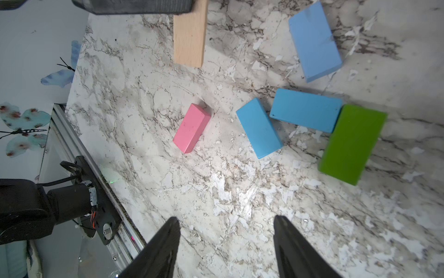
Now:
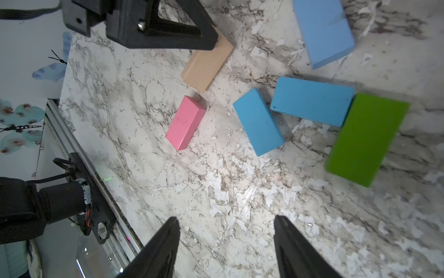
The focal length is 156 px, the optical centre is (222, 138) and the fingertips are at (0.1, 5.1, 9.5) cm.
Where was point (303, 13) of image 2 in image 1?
[297, 34]
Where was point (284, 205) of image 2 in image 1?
[283, 203]
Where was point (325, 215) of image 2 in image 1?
[319, 212]
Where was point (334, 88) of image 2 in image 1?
[324, 99]
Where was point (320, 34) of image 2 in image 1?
[313, 52]
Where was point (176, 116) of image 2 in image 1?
[183, 121]
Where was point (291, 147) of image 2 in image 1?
[288, 151]
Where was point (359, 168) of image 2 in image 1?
[347, 169]
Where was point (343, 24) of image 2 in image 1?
[332, 45]
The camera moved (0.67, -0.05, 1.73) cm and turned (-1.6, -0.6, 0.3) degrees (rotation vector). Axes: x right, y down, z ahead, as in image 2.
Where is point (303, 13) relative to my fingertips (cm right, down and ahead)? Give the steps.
In image 1: (297, 34)
Lens distortion: small
Corrected for the turn = (297, 34) rotated by (1.6, 0.6, -0.3) degrees = (300, 27)
Shift in y = 27 − 13 = 14 px
Pixels from centre = 27 − 138 = -111 px
Depth = (focal length × move down − pixels from centre × move ahead) / shift = (156 × (-0.05) − (-111) × 1.73) / 14 = (-7.8 − (-192.03)) / 14 = 184.23 / 14 = 13.2 cm
Right of the camera ≈ 6.8 cm
Down from the camera ≈ -9.9 cm
Offset = (right, down, depth) − fingertips = (6.8, -9.9, 13.2) − (0.1, 5.1, 9.5) = (6.7, -15.0, 3.7) cm
If I closed now, would that point be between the fingertips? no
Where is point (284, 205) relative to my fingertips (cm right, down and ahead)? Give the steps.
In image 1: (283, 203)
Lens distortion: small
Corrected for the turn = (283, 203) rotated by (1.6, 0.6, -0.3) degrees = (285, 198)
Shift in y = 198 − 205 = -7 px, too small to triangulate
Depth by eye ≈ 15.5 cm
Right of the camera ≈ 6.1 cm
Down from the camera ≈ 6.2 cm
Offset = (right, down, depth) − fingertips = (6.1, 6.2, 15.5) − (0.1, 5.1, 9.5) = (6.0, 1.1, 6.0) cm
If I closed now, would that point be between the fingertips? no
